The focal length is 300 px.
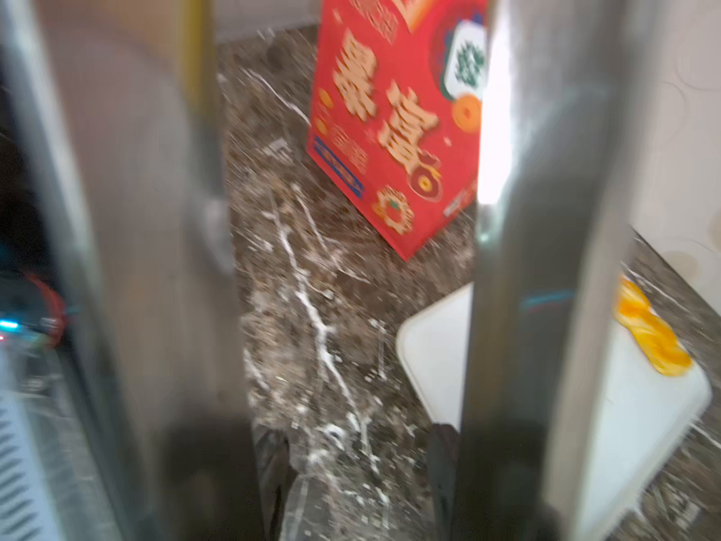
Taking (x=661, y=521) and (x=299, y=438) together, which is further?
(x=661, y=521)

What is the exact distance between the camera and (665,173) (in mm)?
498

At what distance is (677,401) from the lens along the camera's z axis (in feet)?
1.316

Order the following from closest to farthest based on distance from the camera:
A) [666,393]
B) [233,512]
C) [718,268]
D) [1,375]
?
[233,512], [1,375], [666,393], [718,268]

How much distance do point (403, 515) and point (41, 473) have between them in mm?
312

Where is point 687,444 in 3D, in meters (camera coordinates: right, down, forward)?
(0.413, 0.205, 0.385)

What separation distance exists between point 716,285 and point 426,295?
521mm

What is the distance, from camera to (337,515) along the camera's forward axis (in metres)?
0.281

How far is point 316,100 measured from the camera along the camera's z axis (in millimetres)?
368

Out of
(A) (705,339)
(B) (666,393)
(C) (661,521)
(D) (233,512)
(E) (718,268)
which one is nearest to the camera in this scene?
(D) (233,512)

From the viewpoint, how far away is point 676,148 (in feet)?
1.561

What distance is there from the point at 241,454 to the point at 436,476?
2.38 inches

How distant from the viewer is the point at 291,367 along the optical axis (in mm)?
323

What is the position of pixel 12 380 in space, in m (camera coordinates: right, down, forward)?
(-0.307, 0.090, 0.265)

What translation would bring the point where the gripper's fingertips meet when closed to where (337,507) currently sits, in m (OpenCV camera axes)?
(-0.021, 0.156, 0.188)

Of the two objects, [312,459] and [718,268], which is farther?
[718,268]

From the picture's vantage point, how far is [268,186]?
0.404 meters

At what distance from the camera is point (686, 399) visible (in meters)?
0.405

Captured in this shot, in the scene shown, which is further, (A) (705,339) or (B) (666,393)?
(A) (705,339)

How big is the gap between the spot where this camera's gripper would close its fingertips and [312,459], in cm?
23.7

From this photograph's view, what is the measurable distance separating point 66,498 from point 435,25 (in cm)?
44.6

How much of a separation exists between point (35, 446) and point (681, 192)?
2.848 ft

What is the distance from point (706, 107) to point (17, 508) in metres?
0.882

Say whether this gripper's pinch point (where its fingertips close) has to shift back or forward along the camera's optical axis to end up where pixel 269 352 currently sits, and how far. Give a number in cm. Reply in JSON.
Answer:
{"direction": "forward", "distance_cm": 22.8}

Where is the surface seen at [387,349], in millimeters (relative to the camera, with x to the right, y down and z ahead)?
(31, 85, 352)

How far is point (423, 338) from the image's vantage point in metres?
0.363

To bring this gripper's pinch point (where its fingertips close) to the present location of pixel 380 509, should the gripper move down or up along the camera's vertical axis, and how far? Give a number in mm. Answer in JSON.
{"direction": "down", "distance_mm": 162}
